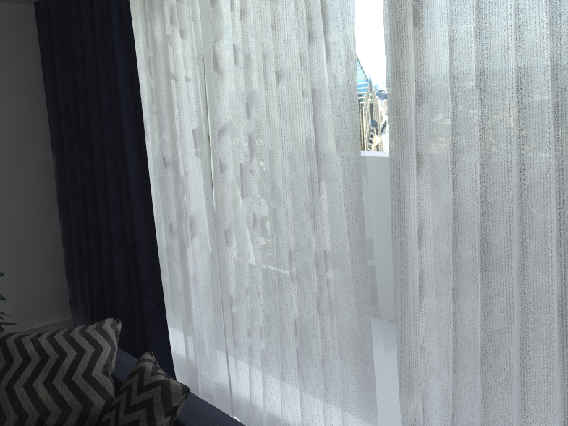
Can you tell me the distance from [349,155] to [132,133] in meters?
1.80

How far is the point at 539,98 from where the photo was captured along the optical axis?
1.80 metres

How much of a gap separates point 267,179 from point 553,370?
151cm

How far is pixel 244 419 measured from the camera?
3.45 meters

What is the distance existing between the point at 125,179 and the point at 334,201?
186cm

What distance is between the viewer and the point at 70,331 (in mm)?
2999

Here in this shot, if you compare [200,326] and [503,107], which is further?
[200,326]

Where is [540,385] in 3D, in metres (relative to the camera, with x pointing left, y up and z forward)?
(-0.78, -0.52, 1.94)

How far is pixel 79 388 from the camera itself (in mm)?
2854

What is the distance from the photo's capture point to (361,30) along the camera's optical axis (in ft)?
8.10

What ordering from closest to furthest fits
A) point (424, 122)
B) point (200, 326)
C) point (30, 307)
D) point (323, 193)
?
point (424, 122) → point (323, 193) → point (200, 326) → point (30, 307)

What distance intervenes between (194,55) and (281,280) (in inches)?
49.9

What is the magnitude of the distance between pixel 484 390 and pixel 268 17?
5.72 ft

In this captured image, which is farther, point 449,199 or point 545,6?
point 449,199

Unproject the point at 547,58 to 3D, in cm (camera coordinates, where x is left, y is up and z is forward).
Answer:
(-75, 44, 177)

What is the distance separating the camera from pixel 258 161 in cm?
295

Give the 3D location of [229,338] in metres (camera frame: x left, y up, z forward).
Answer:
(0.29, -0.66, 3.45)

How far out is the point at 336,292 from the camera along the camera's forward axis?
8.69ft

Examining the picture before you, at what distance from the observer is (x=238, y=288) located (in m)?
3.27

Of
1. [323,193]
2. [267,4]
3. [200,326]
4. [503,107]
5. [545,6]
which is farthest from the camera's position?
[200,326]

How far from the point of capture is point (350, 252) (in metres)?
2.56

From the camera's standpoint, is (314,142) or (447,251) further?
(314,142)

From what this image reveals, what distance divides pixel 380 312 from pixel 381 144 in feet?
2.28
